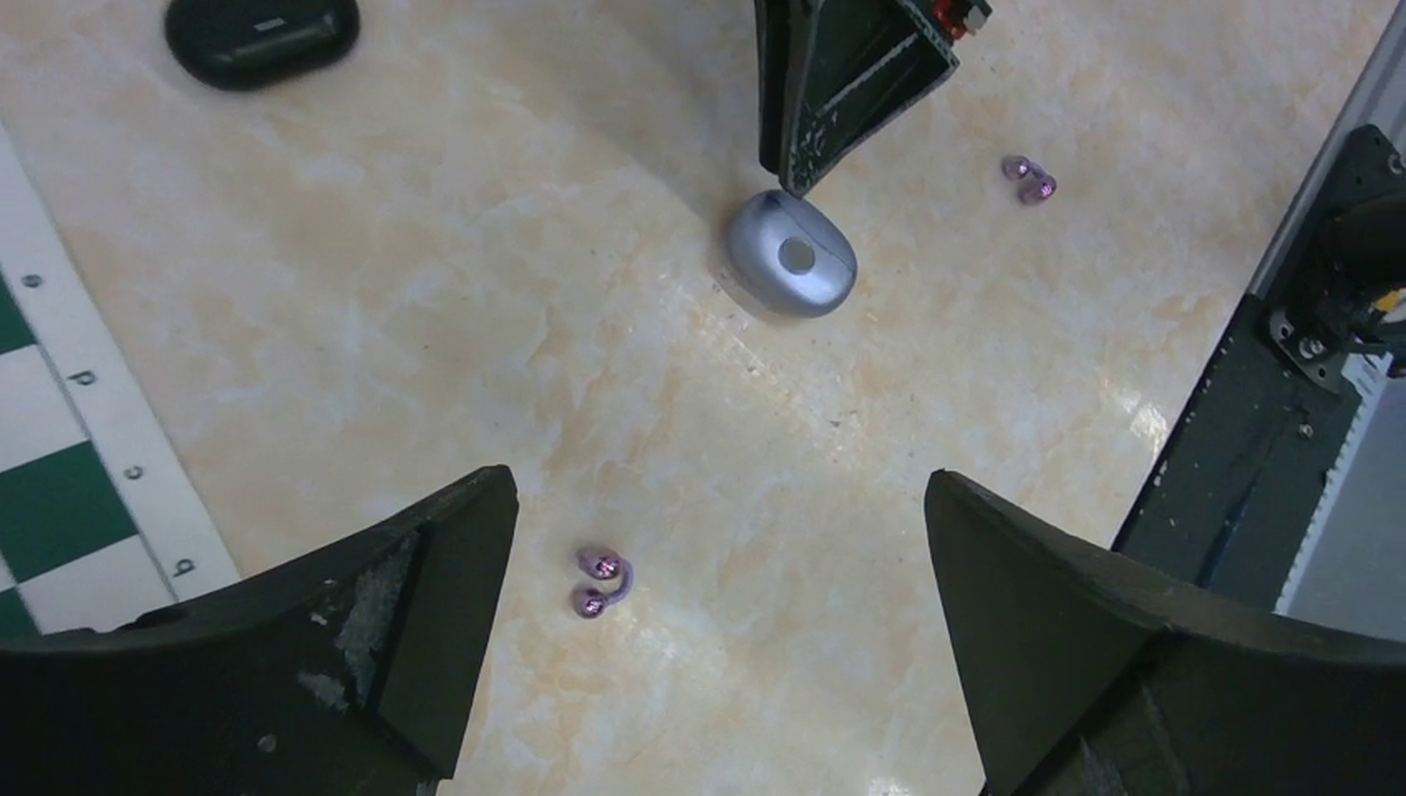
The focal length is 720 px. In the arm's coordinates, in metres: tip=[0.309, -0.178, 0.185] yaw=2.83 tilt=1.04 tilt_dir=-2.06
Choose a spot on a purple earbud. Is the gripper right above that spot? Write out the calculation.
Purple earbud: pixel (602, 564)
Going straight down, the gripper lands at: (602, 498)
Offset right in the picture ~ -0.001 m
Offset up in the picture ~ -0.028 m
Picture right, in the arm's axes = (cos(yaw), sin(yaw)) = (cos(2.83), sin(2.83)) = (-0.952, 0.307)
Picture up, in the arm's axes = (-sin(yaw), cos(yaw)) = (-0.307, -0.952)
Move = offset right * picture right + offset up * picture up = -0.001 * (-0.952, 0.307) + (-0.028) * (-0.307, -0.952) = (0.010, 0.026) m
New position = tip + move = (0.309, -0.178) + (0.010, 0.026) = (0.319, -0.152) m
Length of the move = sqrt(0.010**2 + 0.026**2) = 0.028 m
Lined up (within 0.02 m)? 0.028 >= 0.02, so no
